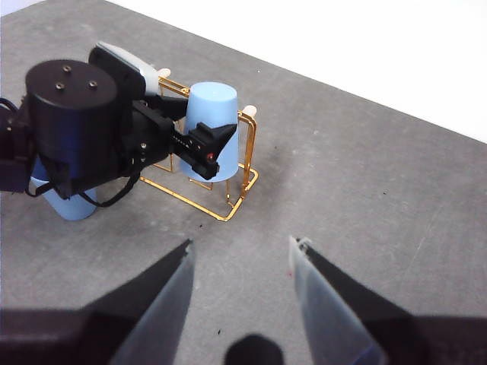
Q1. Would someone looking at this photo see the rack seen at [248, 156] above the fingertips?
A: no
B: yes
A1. B

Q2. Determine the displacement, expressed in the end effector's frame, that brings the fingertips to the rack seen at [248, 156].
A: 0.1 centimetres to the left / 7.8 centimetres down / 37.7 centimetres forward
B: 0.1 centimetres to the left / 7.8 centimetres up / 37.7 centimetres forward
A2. A

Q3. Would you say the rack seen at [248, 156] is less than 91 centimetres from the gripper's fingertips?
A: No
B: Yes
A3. B

